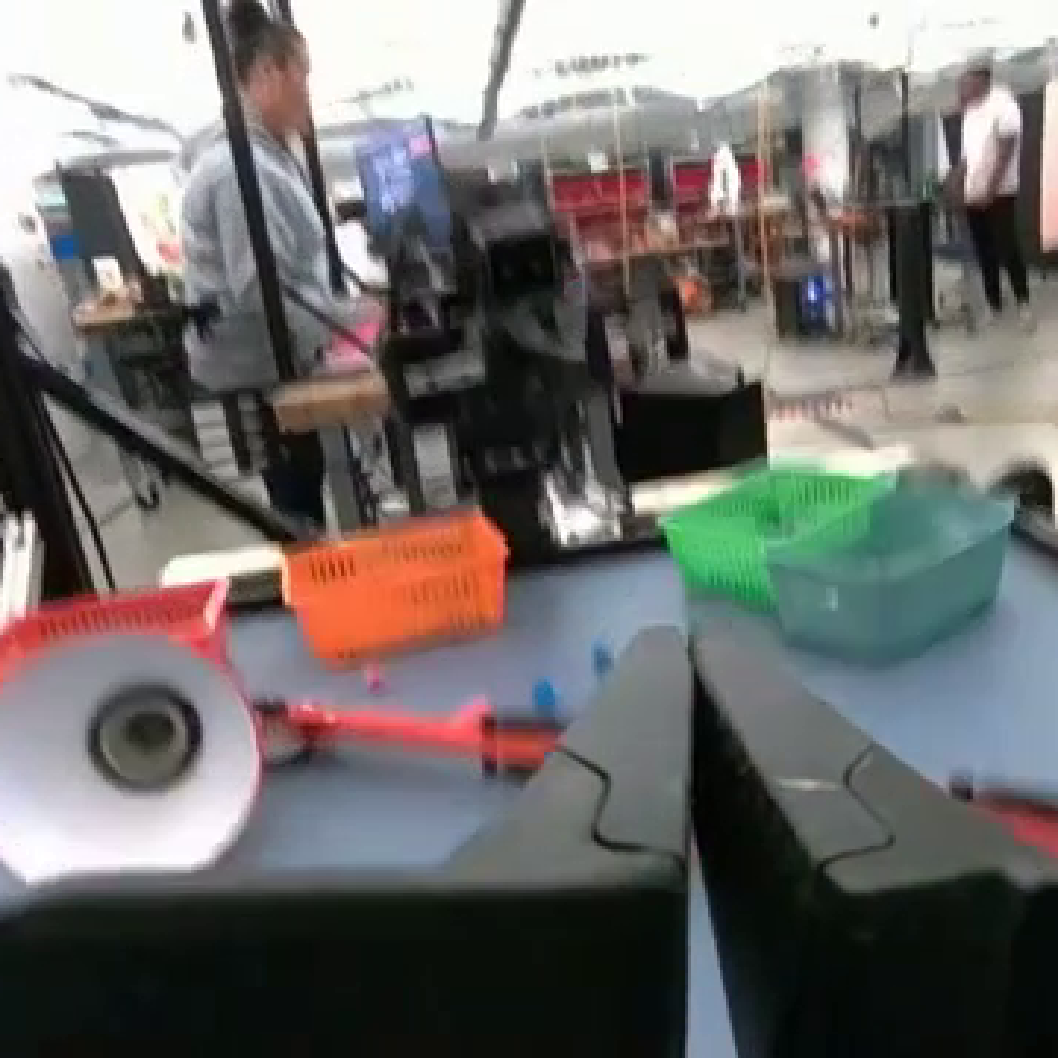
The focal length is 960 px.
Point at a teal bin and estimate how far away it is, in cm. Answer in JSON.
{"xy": [889, 583], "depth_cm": 52.5}
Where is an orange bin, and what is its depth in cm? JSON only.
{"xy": [398, 586], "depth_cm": 63.6}
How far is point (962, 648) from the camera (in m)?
0.551
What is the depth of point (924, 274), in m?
5.039
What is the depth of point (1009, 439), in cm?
387.2
